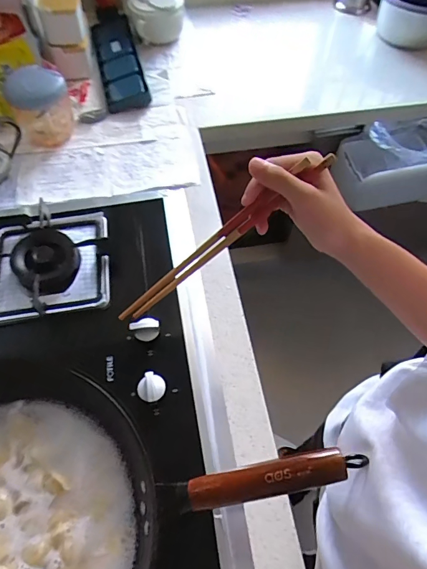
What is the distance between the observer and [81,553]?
0.41 m

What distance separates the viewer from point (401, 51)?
1097mm

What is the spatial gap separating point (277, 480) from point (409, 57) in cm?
125.3

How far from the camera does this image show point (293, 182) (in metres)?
0.34

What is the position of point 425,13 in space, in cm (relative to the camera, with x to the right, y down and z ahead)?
(55.3, -70.9, 102.7)

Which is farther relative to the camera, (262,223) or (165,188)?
(165,188)

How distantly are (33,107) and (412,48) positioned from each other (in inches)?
40.91

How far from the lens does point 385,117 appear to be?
101.1 cm

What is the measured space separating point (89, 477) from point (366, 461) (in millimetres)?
296

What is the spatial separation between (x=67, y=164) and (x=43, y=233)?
23.5 cm

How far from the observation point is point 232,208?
4.535ft

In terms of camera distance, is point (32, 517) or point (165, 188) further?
point (165, 188)

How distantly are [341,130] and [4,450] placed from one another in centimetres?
101.9

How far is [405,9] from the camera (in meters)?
0.94

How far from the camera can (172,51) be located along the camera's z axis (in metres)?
1.06

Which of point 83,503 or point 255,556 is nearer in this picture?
point 83,503

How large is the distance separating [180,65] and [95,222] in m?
0.52

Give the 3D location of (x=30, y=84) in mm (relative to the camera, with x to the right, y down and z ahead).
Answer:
(-362, -398, 788)

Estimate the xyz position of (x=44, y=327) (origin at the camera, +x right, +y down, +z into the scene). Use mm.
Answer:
(-291, 73, 687)

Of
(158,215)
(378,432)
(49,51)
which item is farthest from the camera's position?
(49,51)

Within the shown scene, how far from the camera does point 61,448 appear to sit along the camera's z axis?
463 mm

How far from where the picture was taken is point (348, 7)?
1124 mm

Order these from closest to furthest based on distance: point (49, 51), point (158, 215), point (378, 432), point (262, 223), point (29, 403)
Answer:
point (262, 223) → point (378, 432) → point (29, 403) → point (158, 215) → point (49, 51)
